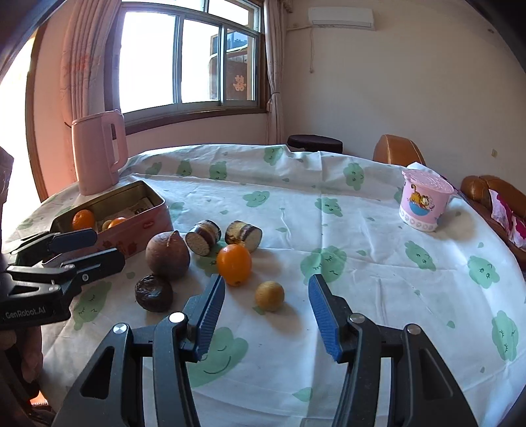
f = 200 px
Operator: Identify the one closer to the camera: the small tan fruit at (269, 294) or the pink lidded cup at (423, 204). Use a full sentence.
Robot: Measured from the camera, the closer of the small tan fruit at (269, 294) and the pink lidded cup at (423, 204) is the small tan fruit.
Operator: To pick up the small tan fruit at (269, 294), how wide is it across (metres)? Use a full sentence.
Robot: In reality, the small tan fruit at (269, 294) is 0.025m wide.
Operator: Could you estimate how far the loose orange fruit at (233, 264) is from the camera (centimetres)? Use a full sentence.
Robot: Relative to the camera, the loose orange fruit at (233, 264) sits at a depth of 18.0cm.
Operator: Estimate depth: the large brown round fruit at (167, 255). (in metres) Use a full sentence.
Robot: The z-distance from the camera to the large brown round fruit at (167, 255) is 0.170m.
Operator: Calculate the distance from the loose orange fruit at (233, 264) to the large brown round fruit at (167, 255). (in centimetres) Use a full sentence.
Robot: Going straight from the loose orange fruit at (233, 264) to the large brown round fruit at (167, 255) covers 6.3cm.
